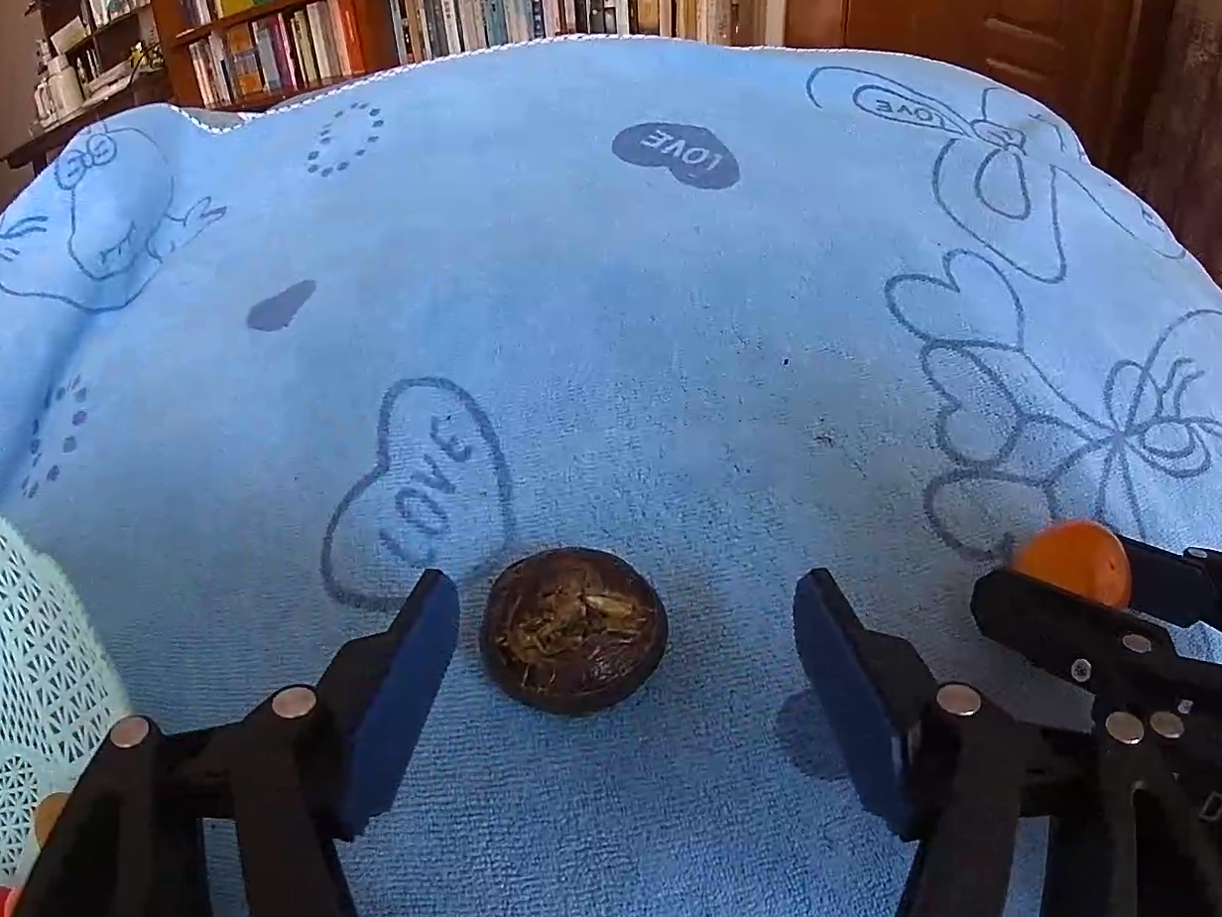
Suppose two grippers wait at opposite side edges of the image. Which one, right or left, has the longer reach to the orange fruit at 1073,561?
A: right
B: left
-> B: left
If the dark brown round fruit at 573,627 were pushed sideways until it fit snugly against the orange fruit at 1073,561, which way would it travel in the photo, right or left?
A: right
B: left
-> A: right
